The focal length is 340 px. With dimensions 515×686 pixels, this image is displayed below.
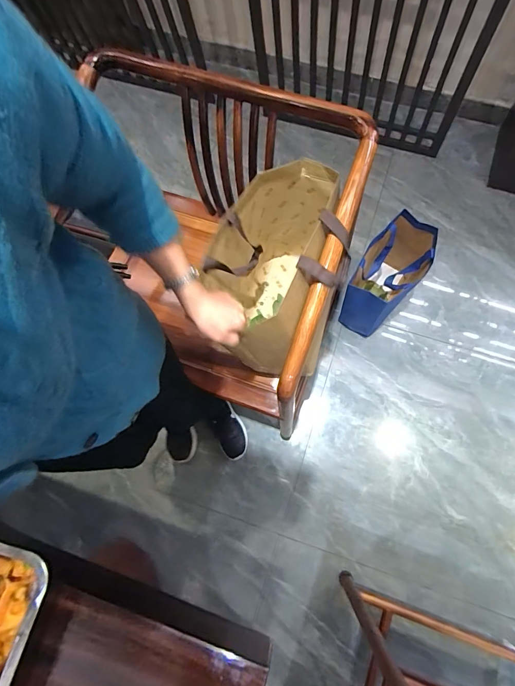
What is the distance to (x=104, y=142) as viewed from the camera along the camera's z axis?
0.318 m

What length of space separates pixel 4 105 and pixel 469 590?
1.451 m

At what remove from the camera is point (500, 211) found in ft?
4.228

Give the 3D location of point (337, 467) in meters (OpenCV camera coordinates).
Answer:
(0.290, 0.423, 1.179)

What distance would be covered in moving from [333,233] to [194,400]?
2.507 feet

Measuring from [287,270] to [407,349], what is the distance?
0.619 metres

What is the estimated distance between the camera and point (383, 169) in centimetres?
143.2

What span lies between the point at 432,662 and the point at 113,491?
1.114 meters

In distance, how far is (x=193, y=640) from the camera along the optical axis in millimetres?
481

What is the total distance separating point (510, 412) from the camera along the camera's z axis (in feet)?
3.660

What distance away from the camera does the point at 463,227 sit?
1.306 meters

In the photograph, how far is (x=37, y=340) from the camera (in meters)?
0.232

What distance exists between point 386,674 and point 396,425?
654 mm

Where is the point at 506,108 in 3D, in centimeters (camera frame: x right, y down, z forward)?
(111.6, -105.6, 130.1)

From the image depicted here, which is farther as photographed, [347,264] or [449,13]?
[449,13]

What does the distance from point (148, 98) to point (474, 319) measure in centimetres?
185.2

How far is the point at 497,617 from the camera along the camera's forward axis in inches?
39.48

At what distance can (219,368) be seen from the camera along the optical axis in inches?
34.21

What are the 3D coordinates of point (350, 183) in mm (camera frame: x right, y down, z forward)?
(178, -300, 596)

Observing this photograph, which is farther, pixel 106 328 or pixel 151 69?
pixel 151 69

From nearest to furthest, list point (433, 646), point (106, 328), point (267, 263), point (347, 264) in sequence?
1. point (106, 328)
2. point (347, 264)
3. point (267, 263)
4. point (433, 646)

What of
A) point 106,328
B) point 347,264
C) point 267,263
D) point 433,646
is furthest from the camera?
point 433,646

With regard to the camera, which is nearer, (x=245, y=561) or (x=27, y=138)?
(x=27, y=138)
